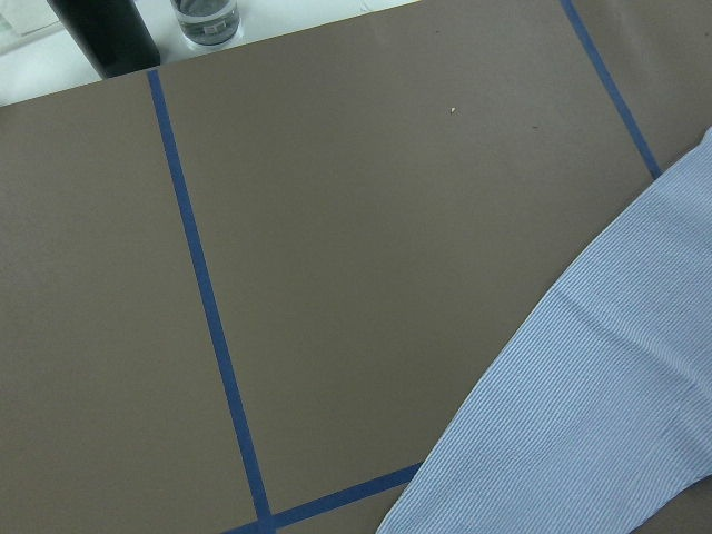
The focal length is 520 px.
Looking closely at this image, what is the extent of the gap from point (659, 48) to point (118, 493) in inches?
24.01

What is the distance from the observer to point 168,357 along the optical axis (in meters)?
0.41

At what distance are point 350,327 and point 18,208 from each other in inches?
11.77

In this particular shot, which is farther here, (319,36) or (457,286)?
(319,36)

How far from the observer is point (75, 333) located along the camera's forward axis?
0.41m

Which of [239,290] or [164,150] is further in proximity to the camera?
[164,150]

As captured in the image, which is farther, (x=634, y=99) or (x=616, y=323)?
(x=634, y=99)

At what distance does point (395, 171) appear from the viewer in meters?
0.45

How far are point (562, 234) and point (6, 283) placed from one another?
0.46 meters

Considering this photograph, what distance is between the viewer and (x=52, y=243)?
0.43 meters

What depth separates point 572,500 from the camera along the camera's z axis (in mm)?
380

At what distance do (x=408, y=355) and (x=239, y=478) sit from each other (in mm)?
156

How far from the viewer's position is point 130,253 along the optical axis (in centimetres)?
42.8

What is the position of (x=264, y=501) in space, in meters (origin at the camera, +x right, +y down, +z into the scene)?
(-0.067, 0.169, 0.377)

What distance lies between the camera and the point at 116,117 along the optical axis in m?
0.46

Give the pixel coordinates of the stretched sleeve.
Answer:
(600, 413)

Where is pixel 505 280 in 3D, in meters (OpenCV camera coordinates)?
(0.123, 0.009, 0.428)

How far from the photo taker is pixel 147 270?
1.390 feet
